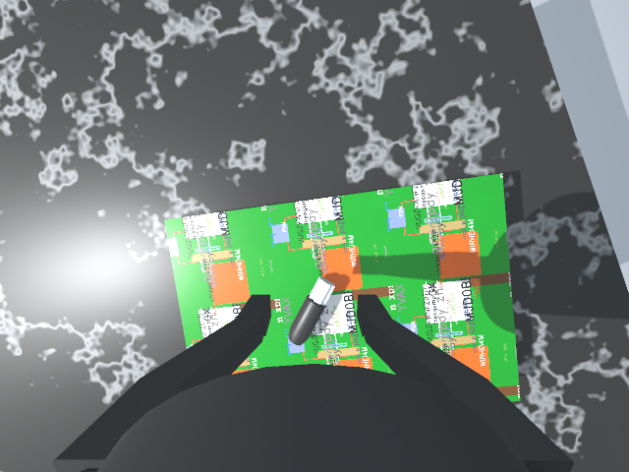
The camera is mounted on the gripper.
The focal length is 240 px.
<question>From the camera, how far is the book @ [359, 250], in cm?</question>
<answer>Around 16.8 centimeters.</answer>
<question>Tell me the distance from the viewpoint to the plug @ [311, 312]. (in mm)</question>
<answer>Around 158 millimeters.</answer>
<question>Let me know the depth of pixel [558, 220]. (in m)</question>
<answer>Around 0.185 meters.</answer>
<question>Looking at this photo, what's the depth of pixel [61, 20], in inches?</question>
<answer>Around 7.6 inches.</answer>
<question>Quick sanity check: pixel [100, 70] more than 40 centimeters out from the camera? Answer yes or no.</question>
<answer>No.</answer>
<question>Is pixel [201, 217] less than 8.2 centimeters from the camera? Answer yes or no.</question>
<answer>No.</answer>
